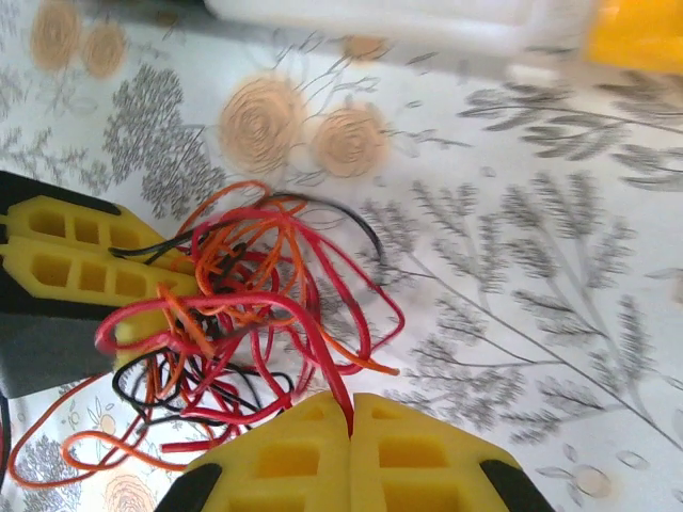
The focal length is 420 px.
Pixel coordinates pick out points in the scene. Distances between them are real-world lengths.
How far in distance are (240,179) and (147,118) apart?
6.3 centimetres

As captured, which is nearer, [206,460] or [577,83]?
[206,460]

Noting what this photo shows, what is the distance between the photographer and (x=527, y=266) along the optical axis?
13.5 cm

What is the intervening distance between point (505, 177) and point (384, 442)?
0.326ft

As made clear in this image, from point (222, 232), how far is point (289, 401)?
0.236ft

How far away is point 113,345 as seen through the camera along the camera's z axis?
13.0 centimetres

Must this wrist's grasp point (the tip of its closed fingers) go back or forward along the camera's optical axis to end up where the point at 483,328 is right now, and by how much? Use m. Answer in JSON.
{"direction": "forward", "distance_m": 0.046}

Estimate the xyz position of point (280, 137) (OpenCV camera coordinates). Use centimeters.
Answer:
(-2.6, -4.8, 17.0)

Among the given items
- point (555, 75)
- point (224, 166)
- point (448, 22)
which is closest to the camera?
point (448, 22)

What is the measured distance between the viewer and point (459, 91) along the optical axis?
143mm

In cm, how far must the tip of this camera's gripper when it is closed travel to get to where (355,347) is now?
6.4

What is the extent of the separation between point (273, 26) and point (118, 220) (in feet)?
0.328

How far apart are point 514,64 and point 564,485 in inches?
5.38

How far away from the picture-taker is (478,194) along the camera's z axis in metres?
0.141

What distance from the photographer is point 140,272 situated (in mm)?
143

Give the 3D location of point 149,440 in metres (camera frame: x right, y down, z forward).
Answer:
(-0.092, 0.087, 0.195)

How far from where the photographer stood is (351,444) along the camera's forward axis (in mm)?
68

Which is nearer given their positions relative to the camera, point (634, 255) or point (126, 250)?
point (634, 255)

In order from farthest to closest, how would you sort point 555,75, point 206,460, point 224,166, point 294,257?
1. point 224,166
2. point 294,257
3. point 555,75
4. point 206,460

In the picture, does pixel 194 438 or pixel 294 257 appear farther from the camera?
pixel 194 438

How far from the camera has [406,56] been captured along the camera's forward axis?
0.150 metres

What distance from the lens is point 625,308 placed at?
12.4cm

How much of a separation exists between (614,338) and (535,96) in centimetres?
8.0

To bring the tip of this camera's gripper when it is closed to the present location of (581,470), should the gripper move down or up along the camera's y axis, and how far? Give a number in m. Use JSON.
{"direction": "down", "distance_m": 0.031}

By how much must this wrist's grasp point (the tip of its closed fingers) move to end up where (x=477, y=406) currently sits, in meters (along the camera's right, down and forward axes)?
(0.044, 0.016, 0.047)

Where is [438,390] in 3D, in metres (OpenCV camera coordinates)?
(0.033, 0.047, 0.145)

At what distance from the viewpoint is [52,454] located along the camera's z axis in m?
0.222
